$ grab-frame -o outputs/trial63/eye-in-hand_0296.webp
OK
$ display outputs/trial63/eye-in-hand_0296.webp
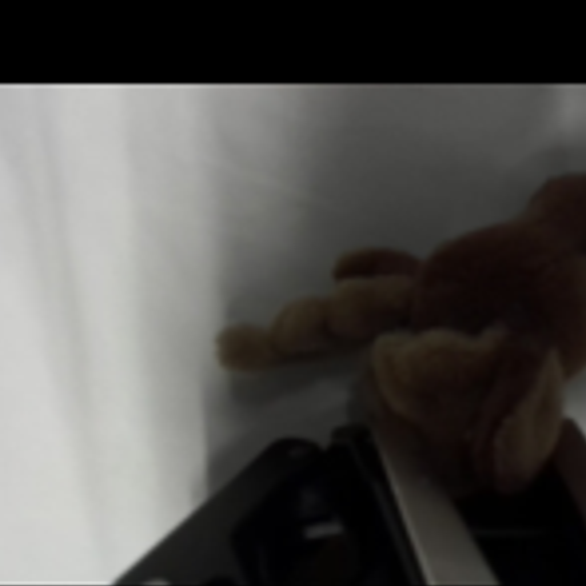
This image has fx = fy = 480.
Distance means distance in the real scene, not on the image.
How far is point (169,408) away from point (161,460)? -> 2 centimetres.
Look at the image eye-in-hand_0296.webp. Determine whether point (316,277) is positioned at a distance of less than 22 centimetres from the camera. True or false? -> True.
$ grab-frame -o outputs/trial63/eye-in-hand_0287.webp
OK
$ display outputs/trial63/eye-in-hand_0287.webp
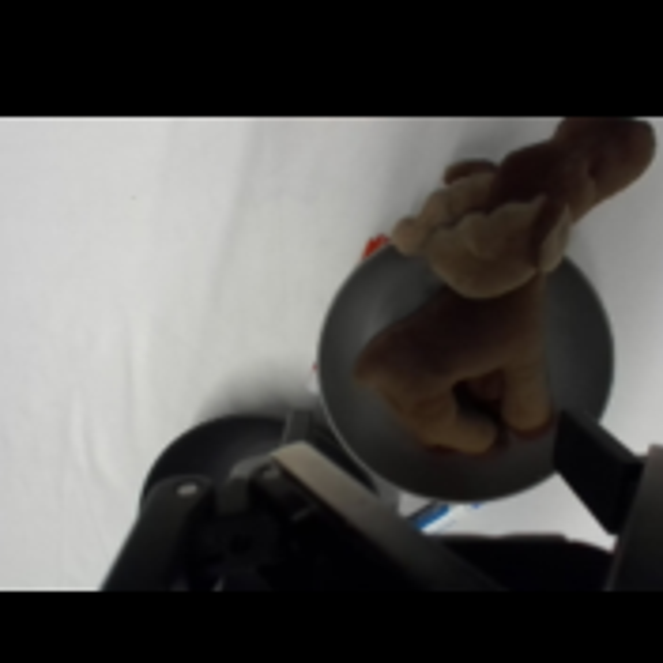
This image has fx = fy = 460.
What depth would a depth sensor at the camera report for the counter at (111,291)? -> 36 centimetres.
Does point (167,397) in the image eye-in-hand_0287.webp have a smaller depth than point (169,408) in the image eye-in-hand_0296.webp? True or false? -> False.
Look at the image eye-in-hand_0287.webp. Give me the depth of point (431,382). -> 21 centimetres.
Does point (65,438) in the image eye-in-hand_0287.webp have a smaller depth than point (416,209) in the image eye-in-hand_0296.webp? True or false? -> False.
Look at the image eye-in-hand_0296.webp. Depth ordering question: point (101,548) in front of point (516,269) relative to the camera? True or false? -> False.
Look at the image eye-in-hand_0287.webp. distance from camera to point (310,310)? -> 34 centimetres.
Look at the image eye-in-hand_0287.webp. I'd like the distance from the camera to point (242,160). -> 33 centimetres.
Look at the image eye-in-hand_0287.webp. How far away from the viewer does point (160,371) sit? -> 36 centimetres.
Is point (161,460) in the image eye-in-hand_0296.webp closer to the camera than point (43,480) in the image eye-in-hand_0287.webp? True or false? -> True.
